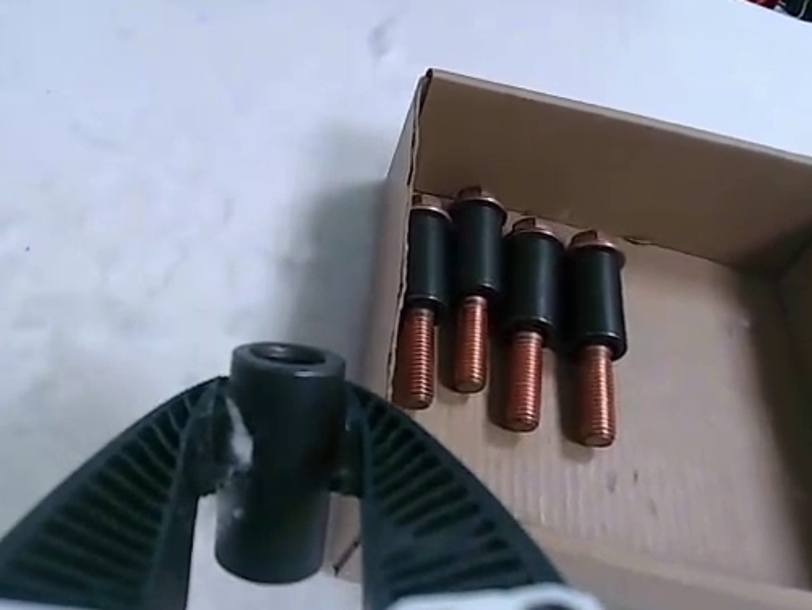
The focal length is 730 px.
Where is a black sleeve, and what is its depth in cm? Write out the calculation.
Location: (277, 459)
Opposite edges: (276, 582), (293, 344)
Apparent size = √((293 - 276)² + (582 - 344)²) = 239 px
Physical size ≈ 4.1 cm
Distance from the camera = focal length × physical size / apparent size = 730 × 4.1 / 239 = 12.5 cm
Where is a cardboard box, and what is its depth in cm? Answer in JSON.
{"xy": [683, 192], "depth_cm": 25.1}
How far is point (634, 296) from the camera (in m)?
0.255
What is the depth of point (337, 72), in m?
0.308
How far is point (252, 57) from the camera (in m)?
0.306
